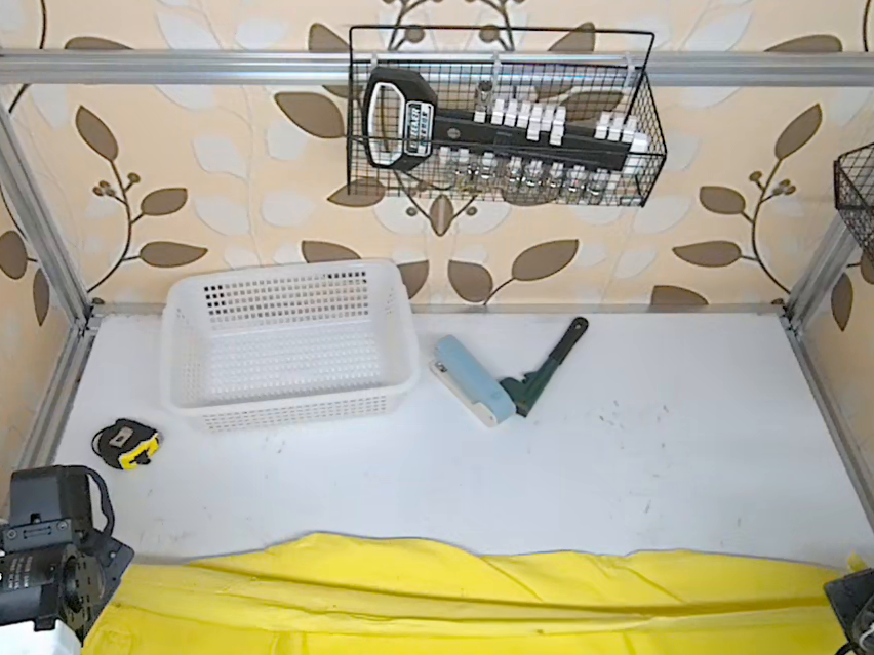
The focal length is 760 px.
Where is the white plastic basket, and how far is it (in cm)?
(317, 346), 118.5 cm
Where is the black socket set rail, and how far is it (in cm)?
(404, 118), 86.0 cm
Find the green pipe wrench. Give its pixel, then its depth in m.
(526, 389), 1.112 m
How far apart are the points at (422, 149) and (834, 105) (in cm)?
56.2
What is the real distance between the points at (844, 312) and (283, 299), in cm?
86.7
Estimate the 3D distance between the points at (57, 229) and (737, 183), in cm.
101.1
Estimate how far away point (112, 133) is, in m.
1.027
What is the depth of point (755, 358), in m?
1.179
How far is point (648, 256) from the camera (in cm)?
118.8
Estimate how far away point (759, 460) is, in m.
1.049
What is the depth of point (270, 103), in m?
0.989
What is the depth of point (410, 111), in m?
0.850
